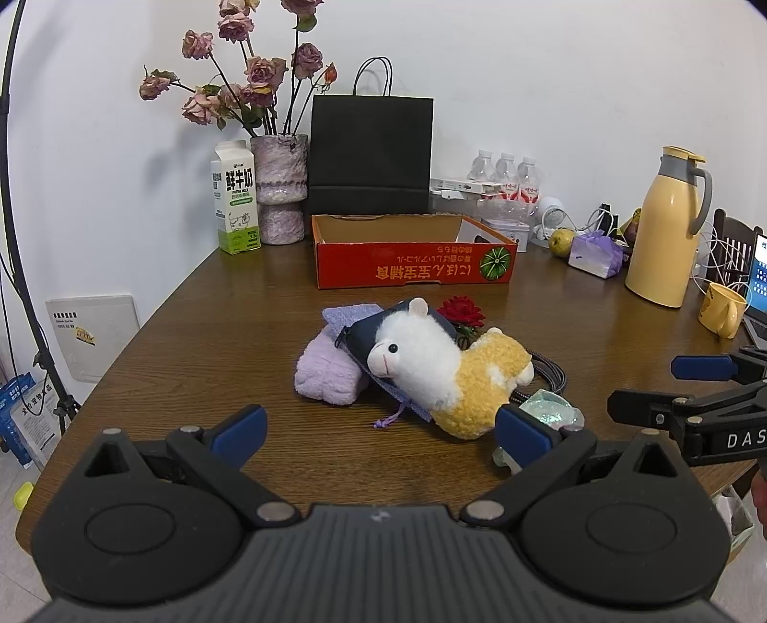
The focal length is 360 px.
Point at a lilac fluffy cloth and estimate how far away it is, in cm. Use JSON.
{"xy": [329, 375], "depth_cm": 28.4}
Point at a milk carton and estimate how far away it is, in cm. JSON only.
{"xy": [233, 169], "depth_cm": 60.9}
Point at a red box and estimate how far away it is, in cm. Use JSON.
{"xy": [389, 249], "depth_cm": 51.0}
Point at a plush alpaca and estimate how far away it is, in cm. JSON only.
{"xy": [459, 386], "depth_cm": 24.1}
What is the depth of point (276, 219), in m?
0.712
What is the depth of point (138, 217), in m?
0.762
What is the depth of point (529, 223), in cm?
83.7
